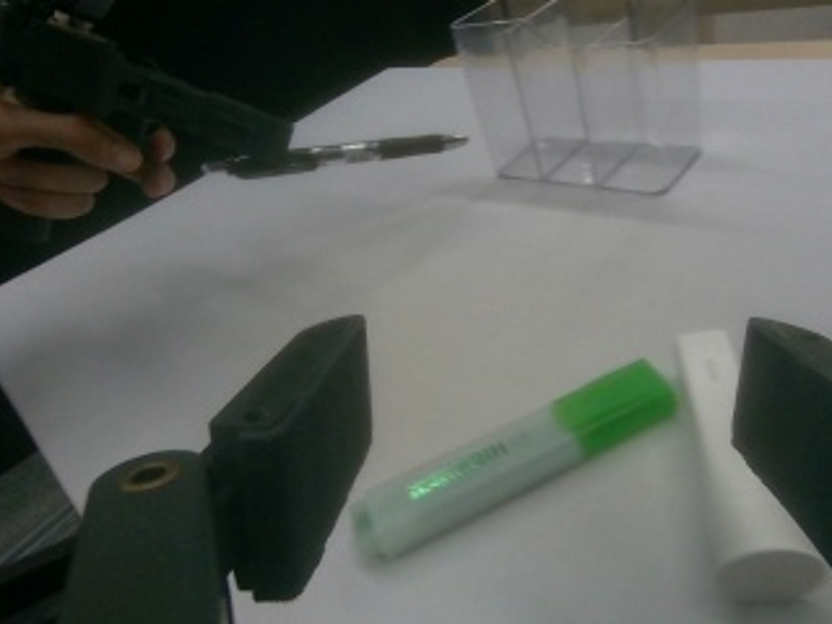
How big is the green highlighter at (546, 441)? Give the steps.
Physical span ≈ 12.1 cm
Endpoints: (355, 537), (669, 380)
Span in pixels = √((669 - 355)² + (537 - 380)²) = 351 px
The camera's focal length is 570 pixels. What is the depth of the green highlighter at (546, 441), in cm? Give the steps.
Depth = focal length × physical span / span in pixels = 570 × 12.1 / 351 = 19.6 cm
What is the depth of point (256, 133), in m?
0.299
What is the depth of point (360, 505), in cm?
21.2
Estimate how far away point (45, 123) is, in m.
0.260
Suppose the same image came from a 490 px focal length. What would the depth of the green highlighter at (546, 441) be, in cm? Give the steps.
Depth = focal length × physical span / span in pixels = 490 × 12.1 / 351 = 16.9 cm
